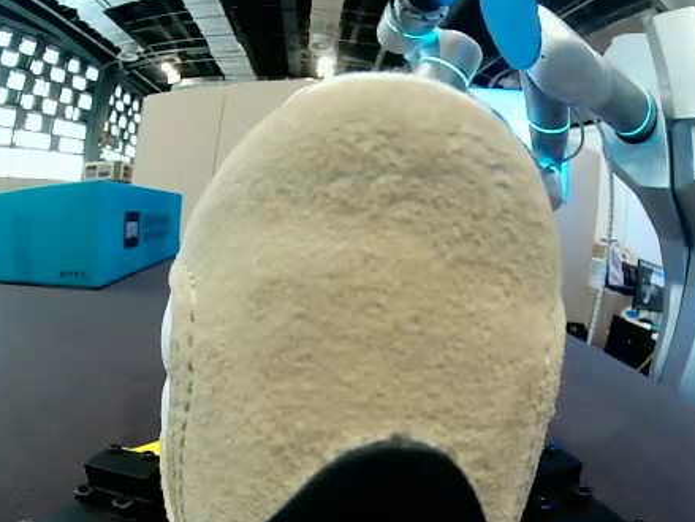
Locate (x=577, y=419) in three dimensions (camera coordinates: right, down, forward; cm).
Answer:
(16.2, 10.3, 17.3)

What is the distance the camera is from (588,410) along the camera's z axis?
18.5cm

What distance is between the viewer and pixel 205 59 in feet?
16.373

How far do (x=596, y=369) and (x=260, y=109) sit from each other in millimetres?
2444

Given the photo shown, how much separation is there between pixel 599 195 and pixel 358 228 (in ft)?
11.248

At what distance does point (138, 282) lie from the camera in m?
0.407

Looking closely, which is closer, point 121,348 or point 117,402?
point 117,402

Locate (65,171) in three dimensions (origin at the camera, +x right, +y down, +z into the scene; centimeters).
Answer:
(-501.2, -184.9, 430.9)

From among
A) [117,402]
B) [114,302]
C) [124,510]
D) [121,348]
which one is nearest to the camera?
[124,510]

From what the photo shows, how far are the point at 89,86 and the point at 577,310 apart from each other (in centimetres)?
814.3

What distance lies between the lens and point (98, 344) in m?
0.202

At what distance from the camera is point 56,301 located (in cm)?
27.4

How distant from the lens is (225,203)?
0.170 ft

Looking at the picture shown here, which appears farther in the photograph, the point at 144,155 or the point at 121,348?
the point at 144,155

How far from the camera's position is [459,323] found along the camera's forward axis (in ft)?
0.153

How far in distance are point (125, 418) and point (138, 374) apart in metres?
0.052

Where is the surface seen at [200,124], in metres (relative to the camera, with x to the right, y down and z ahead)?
(-1.096, -1.078, 2.233)

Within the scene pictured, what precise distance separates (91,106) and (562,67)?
23.354ft

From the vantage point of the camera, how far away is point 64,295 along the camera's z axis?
300 mm

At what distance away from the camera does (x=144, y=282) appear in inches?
16.24

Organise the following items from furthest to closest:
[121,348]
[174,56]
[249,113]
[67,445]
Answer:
1. [174,56]
2. [249,113]
3. [121,348]
4. [67,445]

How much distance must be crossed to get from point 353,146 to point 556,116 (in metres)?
0.649

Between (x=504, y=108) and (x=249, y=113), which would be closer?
(x=504, y=108)
